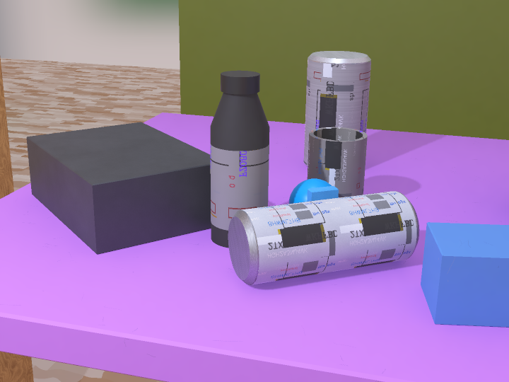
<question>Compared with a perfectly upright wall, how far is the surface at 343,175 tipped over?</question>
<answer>0°.</answer>
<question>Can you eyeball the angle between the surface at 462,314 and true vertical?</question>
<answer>0°.</answer>
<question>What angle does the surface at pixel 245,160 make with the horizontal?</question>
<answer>90°.</answer>
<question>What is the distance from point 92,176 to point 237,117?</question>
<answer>12.1 cm.</answer>
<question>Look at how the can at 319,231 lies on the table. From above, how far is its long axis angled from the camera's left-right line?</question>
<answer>21°.</answer>
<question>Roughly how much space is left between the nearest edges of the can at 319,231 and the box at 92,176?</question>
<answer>7.3 cm.</answer>
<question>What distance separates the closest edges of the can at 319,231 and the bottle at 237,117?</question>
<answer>2.7 cm.</answer>
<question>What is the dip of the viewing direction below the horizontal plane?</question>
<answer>19°.</answer>
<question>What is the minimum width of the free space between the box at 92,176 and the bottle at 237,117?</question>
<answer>0.5 cm.</answer>
